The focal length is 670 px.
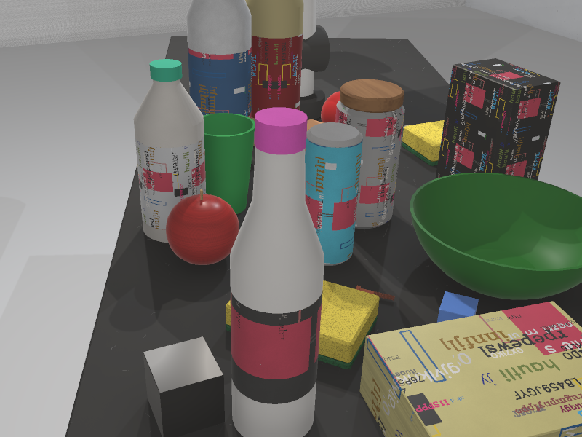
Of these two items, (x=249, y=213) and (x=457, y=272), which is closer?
(x=249, y=213)

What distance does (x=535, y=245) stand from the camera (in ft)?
2.27

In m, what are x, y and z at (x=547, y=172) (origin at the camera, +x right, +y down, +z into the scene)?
(0.930, -0.167, 2.439)

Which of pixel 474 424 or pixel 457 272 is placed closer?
pixel 474 424

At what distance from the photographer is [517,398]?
1.438ft

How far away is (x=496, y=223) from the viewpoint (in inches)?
28.18

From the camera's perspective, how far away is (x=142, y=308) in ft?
1.97

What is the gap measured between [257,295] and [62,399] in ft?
3.69

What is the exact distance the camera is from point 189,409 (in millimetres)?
465

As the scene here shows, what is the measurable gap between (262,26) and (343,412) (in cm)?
51.9

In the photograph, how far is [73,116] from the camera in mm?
2770

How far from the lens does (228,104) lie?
31.73 inches

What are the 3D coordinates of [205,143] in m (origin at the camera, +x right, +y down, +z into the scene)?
(-0.089, -0.079, 0.702)

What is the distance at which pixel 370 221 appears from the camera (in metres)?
0.72

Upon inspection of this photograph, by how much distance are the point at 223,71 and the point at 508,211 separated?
1.171ft

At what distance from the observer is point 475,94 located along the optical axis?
72.5 centimetres

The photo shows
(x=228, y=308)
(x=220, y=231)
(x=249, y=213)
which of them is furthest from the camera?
(x=220, y=231)

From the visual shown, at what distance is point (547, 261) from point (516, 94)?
17.0 centimetres

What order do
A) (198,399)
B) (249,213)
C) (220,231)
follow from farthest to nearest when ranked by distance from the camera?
(220,231) > (198,399) > (249,213)

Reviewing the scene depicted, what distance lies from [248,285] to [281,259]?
2.7 centimetres

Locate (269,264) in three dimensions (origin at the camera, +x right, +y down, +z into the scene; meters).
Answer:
(-0.013, 0.027, 0.399)

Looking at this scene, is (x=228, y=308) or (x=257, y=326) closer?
(x=257, y=326)

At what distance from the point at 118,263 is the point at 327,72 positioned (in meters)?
0.69
